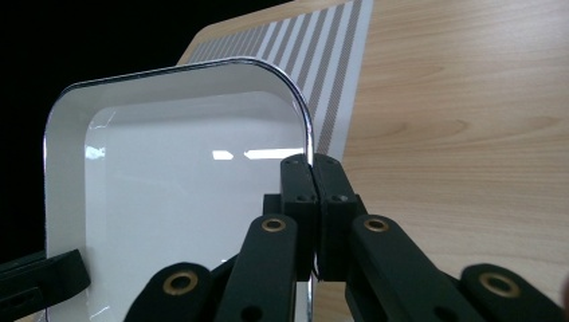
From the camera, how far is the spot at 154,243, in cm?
15.6 cm
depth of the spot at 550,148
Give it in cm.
18.4 cm
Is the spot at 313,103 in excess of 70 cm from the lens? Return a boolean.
False
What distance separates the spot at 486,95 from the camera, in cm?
22.2 cm
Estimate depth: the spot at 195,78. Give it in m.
0.132 m
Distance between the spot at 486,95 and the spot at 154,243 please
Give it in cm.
25.2 cm
